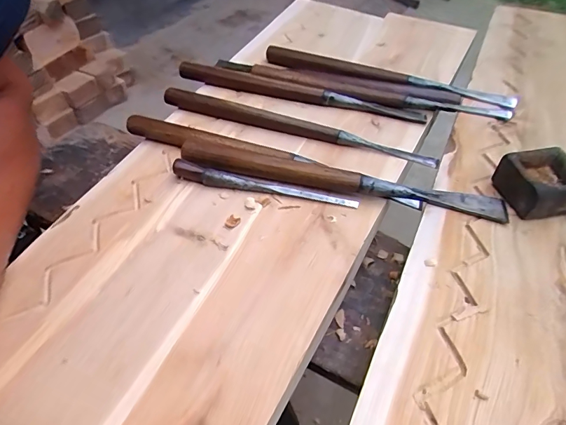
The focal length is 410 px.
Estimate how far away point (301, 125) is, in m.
0.360
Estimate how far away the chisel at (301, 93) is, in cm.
41.2
